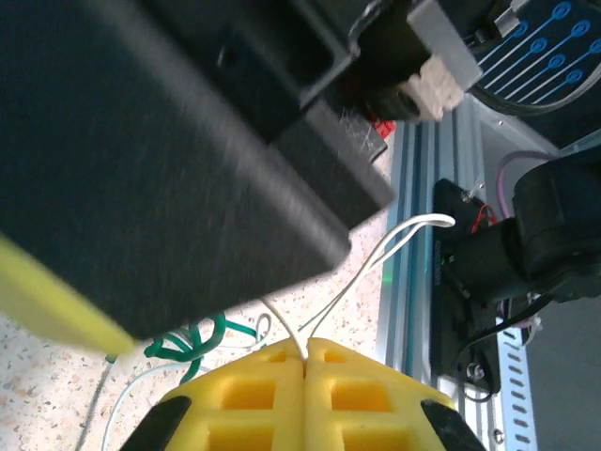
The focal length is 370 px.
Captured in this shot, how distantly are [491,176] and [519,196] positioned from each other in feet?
0.644

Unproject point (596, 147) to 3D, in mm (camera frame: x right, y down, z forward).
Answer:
(201, -52, 245)

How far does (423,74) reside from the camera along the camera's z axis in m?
0.063

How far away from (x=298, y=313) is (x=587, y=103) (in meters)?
0.528

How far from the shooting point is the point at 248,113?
54 millimetres

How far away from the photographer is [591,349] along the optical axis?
0.402m

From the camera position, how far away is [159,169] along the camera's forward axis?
4.7 centimetres

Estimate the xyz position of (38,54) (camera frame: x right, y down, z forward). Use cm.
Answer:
(-3.0, -2.0, 4.2)

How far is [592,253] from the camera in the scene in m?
0.223

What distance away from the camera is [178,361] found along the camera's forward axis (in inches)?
7.58

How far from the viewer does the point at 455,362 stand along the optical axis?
28.4cm

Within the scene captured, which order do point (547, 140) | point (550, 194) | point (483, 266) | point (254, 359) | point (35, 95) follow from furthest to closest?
point (547, 140), point (483, 266), point (550, 194), point (254, 359), point (35, 95)

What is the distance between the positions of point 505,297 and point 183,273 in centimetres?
31.4

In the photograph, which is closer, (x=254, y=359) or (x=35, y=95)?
(x=35, y=95)

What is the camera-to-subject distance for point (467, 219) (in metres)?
0.370

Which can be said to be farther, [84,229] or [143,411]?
[143,411]

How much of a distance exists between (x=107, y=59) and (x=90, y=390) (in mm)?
186
